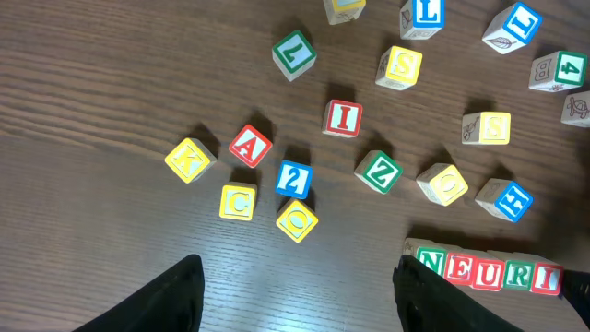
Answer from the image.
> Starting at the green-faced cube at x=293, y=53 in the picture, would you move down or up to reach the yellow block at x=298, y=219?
down
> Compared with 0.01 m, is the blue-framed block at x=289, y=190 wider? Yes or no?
yes
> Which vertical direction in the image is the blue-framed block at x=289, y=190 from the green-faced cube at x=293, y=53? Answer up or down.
down
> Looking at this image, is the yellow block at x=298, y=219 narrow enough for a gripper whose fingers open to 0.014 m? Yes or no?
no
